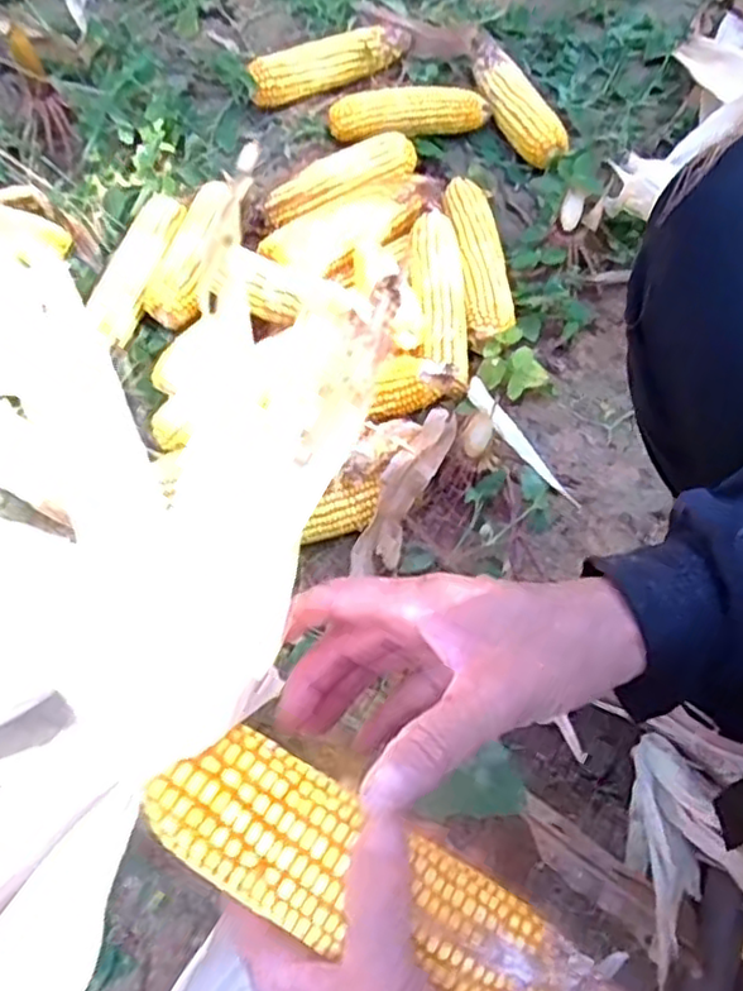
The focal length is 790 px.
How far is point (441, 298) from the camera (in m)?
0.745
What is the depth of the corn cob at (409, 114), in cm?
91.3
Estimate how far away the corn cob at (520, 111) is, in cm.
93.2
